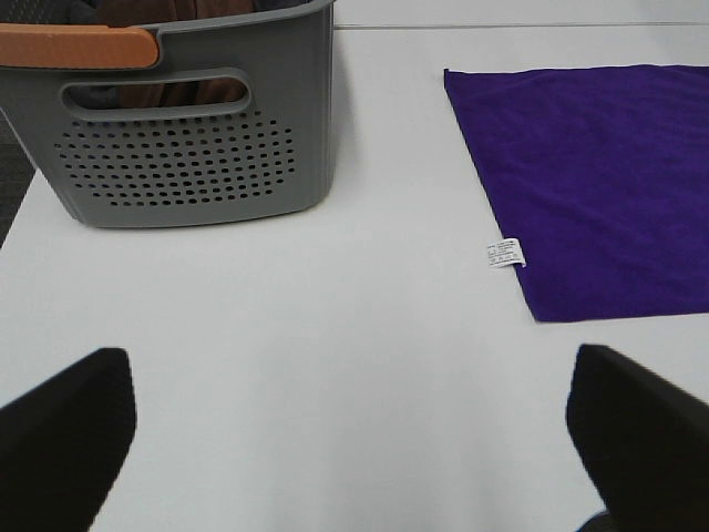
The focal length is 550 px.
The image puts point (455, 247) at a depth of 46.3 cm.
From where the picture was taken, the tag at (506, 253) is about 45.5 cm away.
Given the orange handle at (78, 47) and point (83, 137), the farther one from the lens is point (83, 137).
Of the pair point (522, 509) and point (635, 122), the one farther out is point (635, 122).
